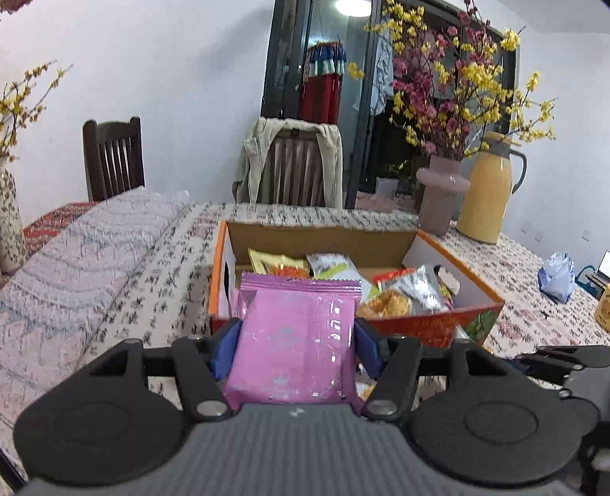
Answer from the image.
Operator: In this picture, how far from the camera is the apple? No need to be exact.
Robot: can't see any apple
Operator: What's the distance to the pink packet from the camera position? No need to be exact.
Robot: 125 millimetres
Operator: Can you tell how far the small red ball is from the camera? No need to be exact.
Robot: no small red ball visible
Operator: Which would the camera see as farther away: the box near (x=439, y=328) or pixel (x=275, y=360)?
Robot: the box near (x=439, y=328)
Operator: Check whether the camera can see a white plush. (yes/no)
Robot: no
